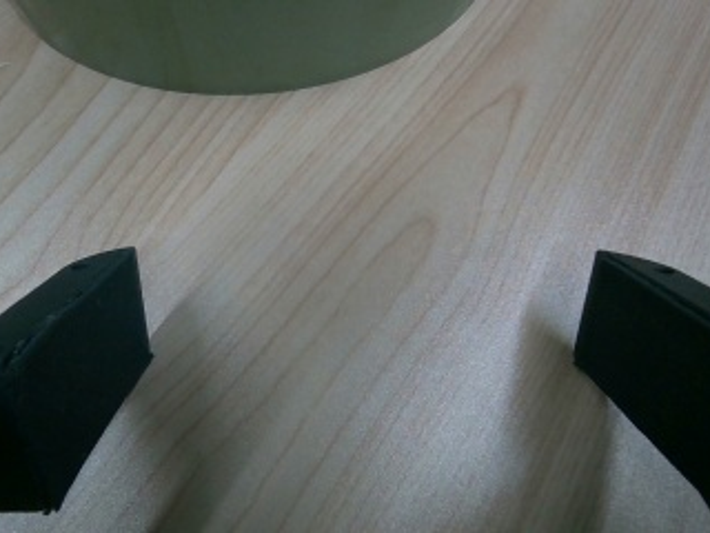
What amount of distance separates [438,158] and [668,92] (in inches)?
2.73

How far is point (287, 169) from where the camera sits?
117mm

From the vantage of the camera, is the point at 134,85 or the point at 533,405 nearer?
the point at 533,405

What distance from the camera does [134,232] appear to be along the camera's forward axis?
107 mm

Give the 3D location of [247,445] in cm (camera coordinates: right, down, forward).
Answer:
(-2.0, 3.4, 9.0)

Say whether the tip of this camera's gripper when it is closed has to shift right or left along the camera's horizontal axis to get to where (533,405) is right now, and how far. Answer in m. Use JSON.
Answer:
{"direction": "right", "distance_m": 0.033}

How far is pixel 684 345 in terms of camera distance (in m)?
0.071

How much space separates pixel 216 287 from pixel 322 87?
6.3 cm

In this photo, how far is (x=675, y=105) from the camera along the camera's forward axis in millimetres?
134

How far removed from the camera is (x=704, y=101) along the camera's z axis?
135 millimetres

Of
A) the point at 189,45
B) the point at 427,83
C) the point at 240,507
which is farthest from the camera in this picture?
the point at 427,83

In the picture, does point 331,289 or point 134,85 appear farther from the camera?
point 134,85

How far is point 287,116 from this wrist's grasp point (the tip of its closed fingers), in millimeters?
51

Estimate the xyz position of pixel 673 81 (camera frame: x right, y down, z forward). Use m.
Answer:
(0.087, -0.051, 0.138)

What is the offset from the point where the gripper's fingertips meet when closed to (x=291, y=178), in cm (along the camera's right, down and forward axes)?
(-1.7, -2.9, 0.2)

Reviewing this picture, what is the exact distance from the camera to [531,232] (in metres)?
0.114

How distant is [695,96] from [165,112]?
0.142 metres

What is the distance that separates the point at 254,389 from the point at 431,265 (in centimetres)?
4.7

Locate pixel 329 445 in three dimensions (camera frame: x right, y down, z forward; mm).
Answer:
(-5, 34, 91)

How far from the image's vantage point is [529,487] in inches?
3.56

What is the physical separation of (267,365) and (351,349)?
0.017 meters

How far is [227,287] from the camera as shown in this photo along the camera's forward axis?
0.338ft

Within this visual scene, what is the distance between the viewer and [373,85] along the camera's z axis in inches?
5.14

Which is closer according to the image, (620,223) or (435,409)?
(435,409)

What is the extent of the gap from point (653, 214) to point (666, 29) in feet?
0.220

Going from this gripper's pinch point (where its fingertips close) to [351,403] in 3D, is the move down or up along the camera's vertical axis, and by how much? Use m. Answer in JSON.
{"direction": "down", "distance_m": 0.019}

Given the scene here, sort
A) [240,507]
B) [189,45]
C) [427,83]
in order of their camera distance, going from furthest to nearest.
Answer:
[427,83]
[189,45]
[240,507]
